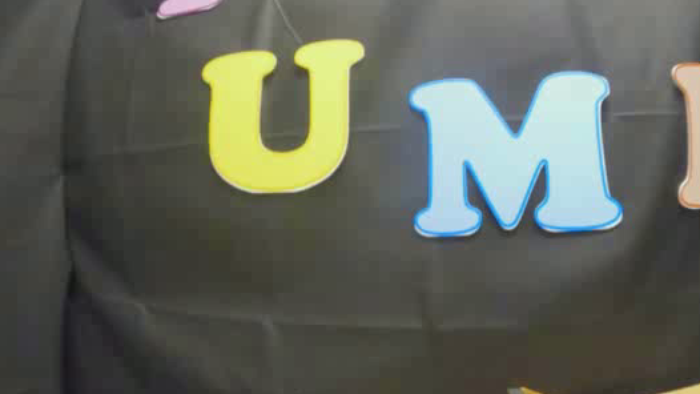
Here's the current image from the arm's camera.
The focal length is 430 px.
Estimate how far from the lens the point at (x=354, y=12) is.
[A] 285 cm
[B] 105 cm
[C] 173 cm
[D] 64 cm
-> [D] 64 cm
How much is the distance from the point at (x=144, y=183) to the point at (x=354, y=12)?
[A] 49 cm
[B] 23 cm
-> [A] 49 cm
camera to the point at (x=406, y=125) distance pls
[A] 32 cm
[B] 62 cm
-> [B] 62 cm
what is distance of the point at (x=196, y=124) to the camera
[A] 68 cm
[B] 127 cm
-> [A] 68 cm
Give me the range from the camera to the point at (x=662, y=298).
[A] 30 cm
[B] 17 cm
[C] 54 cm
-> [C] 54 cm
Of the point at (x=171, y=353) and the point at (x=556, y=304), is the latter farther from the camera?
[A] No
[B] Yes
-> [A] No
